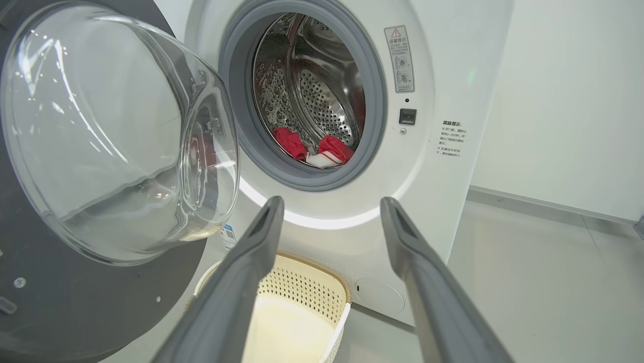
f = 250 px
distance from camera to the spot at column 361, row 299? Give it in metres. Roughly is fine.
Answer:
The depth of the spot at column 361, row 299 is 0.52 metres.
From this vantage point, how far off is the spot at column 111, row 86? Give it in metres. Roughly is fine.
Answer:
The spot at column 111, row 86 lies at roughly 0.20 metres from the camera.
Depth estimate for the white washing machine @ column 433, row 171, please. Give it in metres. Roughly is fine. Write 'None' for anything that's not in the picture.
Answer:
Judging by eye, the white washing machine @ column 433, row 171 is 0.33 metres from the camera.
Next: depth of the cream basket @ column 322, row 283 minus depth of the spot at column 102, row 43. Give it in metres. Roughly is fine. Write 'None' for anything that's not in the picture.
Answer:
The cream basket @ column 322, row 283 sits deeper in the scene than the spot at column 102, row 43, by 0.30 metres.
